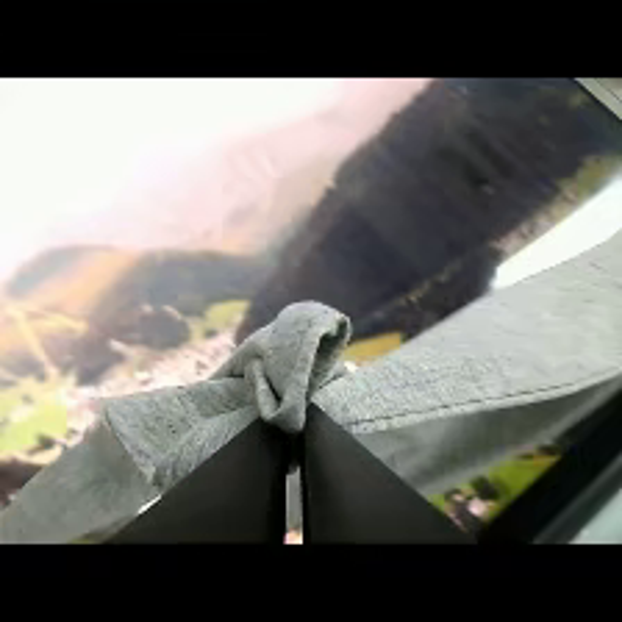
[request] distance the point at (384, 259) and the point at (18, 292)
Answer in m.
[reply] 0.422 meters
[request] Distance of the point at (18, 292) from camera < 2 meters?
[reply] yes
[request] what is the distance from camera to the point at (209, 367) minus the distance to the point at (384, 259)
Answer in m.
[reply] -0.114 meters
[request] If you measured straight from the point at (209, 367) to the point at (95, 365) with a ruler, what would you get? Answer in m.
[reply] 0.116 meters
